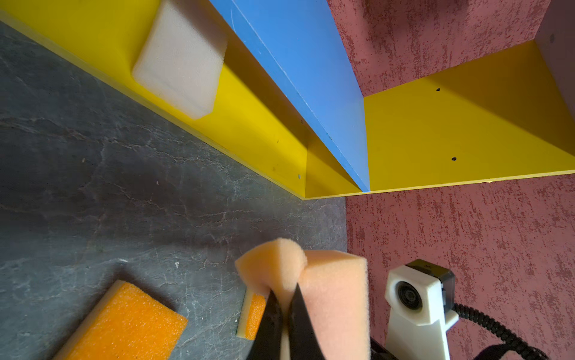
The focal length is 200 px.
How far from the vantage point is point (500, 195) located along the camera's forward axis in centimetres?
54.7

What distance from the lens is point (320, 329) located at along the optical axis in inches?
3.28

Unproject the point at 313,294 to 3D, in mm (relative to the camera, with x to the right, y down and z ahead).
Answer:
(12, 45, 83)

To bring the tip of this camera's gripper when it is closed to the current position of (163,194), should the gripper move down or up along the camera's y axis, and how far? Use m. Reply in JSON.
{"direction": "up", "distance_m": 0.036}

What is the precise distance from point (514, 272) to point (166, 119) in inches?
31.08

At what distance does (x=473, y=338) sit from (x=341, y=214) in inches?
16.26

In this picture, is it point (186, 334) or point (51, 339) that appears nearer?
point (51, 339)

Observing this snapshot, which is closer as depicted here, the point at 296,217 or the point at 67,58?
the point at 67,58

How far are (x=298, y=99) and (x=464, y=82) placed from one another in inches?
13.46

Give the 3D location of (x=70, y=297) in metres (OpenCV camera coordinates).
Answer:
(-0.154, 0.079, 0.144)

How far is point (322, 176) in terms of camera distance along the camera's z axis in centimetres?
43.0

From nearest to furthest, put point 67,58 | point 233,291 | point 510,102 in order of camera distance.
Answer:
point 67,58 < point 233,291 < point 510,102

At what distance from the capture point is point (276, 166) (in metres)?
0.363

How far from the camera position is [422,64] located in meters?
0.497

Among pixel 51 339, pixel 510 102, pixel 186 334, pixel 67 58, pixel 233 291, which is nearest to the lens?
pixel 51 339

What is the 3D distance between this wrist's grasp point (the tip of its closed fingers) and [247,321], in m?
0.203

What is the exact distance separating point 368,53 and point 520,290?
63.6cm

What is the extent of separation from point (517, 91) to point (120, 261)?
20.82 inches

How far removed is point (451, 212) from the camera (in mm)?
594

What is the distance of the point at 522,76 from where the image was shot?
0.298 meters

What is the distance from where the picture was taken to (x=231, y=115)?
0.285 m

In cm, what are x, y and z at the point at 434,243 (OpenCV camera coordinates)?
(43.7, 17.9, 59.5)

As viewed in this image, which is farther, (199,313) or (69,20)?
(199,313)

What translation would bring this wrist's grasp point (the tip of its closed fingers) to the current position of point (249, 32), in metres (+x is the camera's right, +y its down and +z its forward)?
(-0.022, -0.137, 0.033)

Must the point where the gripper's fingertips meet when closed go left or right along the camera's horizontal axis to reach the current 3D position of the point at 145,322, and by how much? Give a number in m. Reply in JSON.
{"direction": "left", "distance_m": 0.112}

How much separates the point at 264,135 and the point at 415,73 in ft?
1.476

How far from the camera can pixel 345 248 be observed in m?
0.651
